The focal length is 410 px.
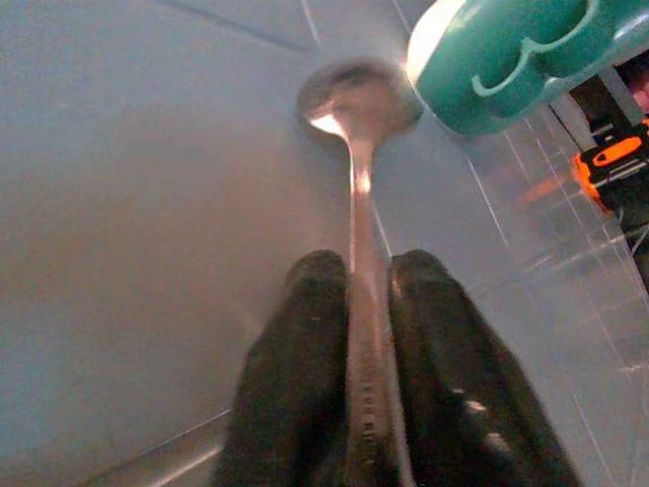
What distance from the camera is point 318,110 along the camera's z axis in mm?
129

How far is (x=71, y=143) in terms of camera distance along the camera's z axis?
76mm

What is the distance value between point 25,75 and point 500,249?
7.18 inches

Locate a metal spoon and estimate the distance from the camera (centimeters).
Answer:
(355,113), 13.4 centimeters

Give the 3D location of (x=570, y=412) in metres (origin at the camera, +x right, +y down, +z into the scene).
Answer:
(0.103, 0.073, 0.169)

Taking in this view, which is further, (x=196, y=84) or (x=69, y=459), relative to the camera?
(x=196, y=84)

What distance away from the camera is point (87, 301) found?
70 millimetres

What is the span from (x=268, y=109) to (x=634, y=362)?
311 mm

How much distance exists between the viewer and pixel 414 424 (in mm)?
63

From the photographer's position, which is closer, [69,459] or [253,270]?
[69,459]

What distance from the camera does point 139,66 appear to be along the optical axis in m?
0.090

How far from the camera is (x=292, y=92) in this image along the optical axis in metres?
0.122

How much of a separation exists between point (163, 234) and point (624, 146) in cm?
55.4

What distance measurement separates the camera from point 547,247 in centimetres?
24.8

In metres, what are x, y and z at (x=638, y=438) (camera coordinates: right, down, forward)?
(0.165, 0.107, 0.215)

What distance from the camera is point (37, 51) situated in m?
0.078

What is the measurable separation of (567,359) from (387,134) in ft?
0.464

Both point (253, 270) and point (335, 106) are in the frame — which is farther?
point (335, 106)
